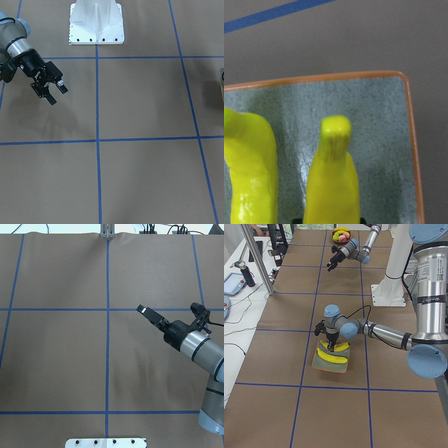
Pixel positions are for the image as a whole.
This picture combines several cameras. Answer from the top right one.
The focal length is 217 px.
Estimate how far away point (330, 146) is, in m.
0.11
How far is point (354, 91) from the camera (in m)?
0.14
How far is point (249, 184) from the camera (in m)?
0.14
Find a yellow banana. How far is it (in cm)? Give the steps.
Location: (331, 186)
Edge pixels: (310, 169), (355, 169)
Span in pixels = 355 − 310 = 45 px
Physical span ≈ 2.6 cm
Depth = focal length × physical span ÷ span in pixels = 217 × 2.6 ÷ 45 = 12.5 cm
